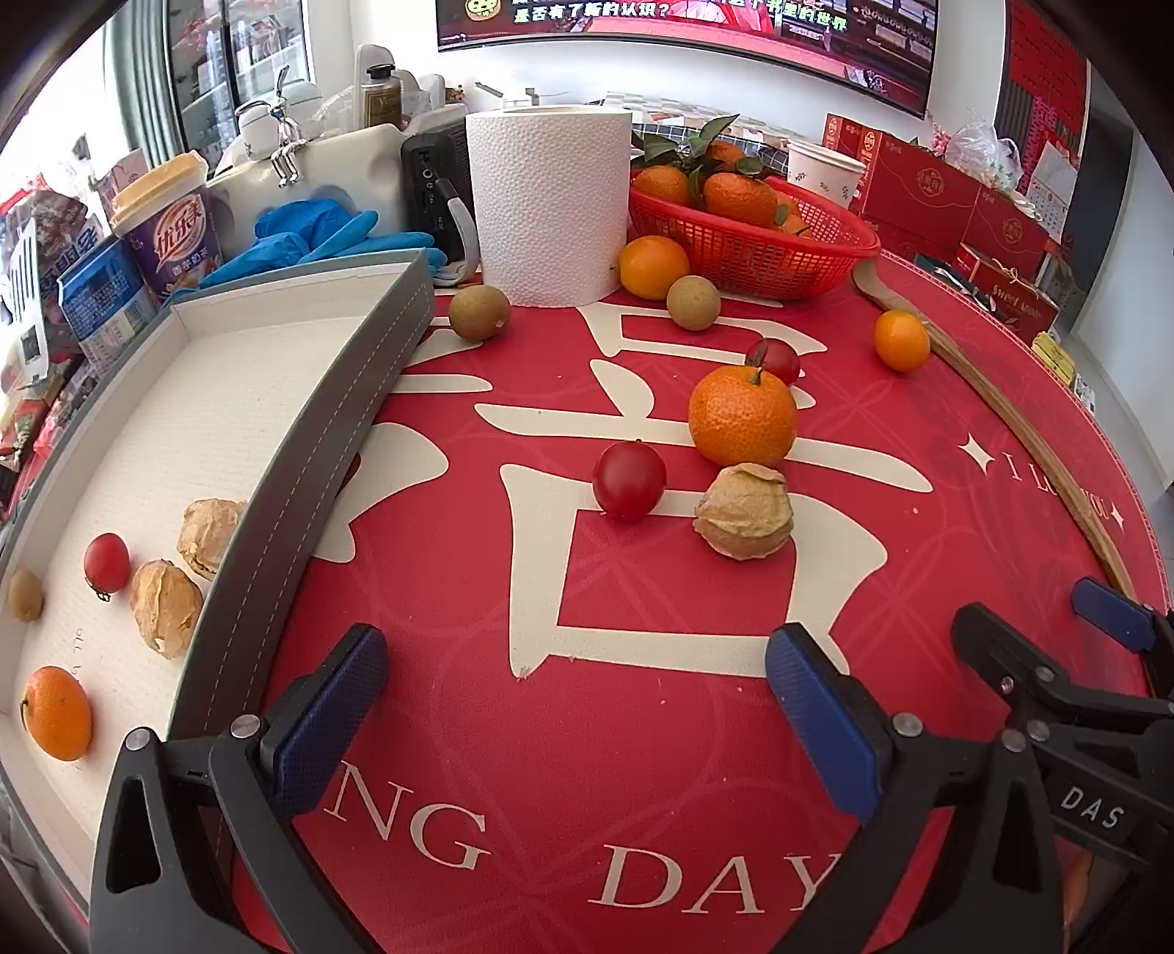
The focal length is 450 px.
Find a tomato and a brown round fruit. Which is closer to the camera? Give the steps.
Tomato: pixel (629, 478), depth ≈ 12.4 cm
Brown round fruit: pixel (478, 310), depth ≈ 17.5 cm
Compare the depths: 12.4 < 17.5
Closer to the camera: tomato
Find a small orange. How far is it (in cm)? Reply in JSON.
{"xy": [899, 336], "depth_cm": 17.1}
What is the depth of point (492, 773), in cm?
9.4
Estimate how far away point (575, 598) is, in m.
0.12
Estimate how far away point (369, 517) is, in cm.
13.6
